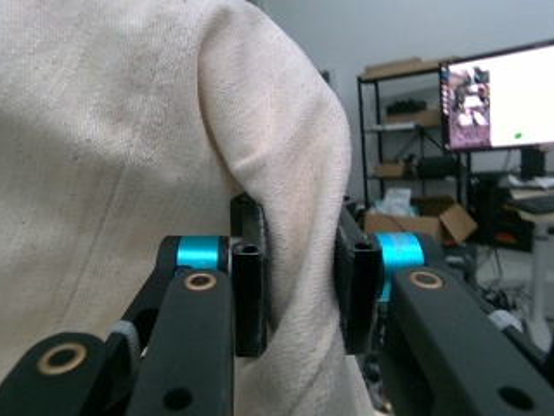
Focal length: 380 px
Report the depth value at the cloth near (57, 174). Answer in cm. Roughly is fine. 14
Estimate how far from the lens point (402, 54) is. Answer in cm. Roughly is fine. 308
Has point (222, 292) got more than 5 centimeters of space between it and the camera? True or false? true
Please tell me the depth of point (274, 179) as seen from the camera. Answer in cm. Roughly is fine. 10
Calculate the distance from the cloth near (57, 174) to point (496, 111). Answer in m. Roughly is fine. 1.67
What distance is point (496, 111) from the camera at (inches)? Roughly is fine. 59
